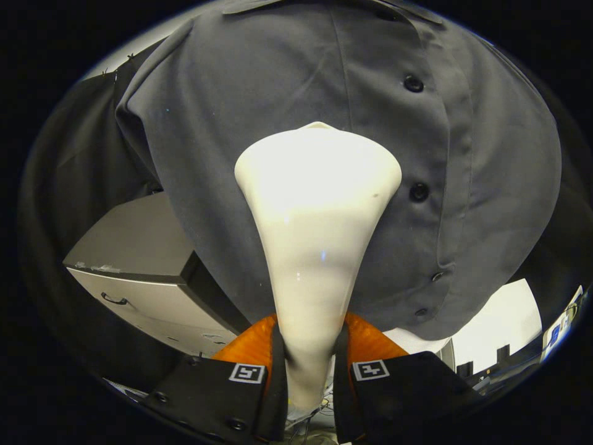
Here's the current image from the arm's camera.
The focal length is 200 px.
> Using depth, how far is the point at (168,163) from the point at (363,107)?
17.2 cm.
> Next, the distance between the point at (408,122) and the point at (413,93).
3.2 cm.
> How much depth separates the point at (302,356) from the point at (168,163)?
5.4 cm.
